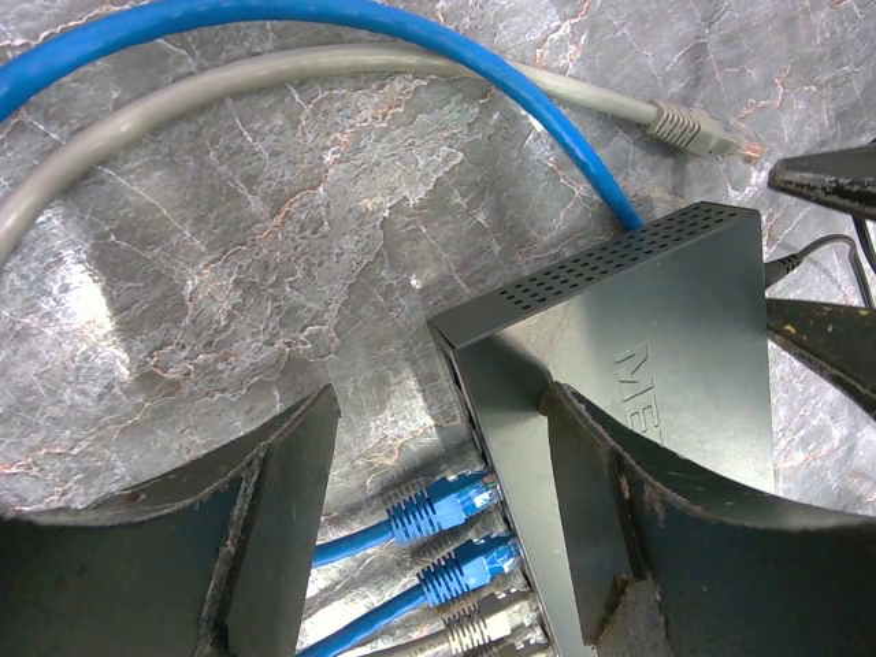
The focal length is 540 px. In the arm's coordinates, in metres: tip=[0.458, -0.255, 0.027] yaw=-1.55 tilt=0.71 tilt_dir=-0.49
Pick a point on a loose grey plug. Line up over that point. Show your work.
Loose grey plug: at (691, 126)
Going straight down, the gripper lands at: (419, 378)
Offset right in the image ≈ 0.085 m
Offset up in the image ≈ 0.074 m
Image right, in the arm's axes = (cos(yaw), sin(yaw)) = (cos(-1.55), sin(-1.55)) = (0.021, -1.000)
Image up, in the arm's axes = (-sin(yaw), cos(yaw)) = (1.000, 0.021)
Move = offset right × image right + offset up × image up = 0.085 × (0.021, -1.000) + 0.074 × (1.000, 0.021) = (0.076, -0.083) m
New position = tip + move = (0.458, -0.255) + (0.076, -0.083) = (0.534, -0.338) m
Distance to move = √(0.076² + (-0.083)²) = 0.113 m
Lined up before the move (within 0.02 m)? 0.113 ≥ 0.02, so no
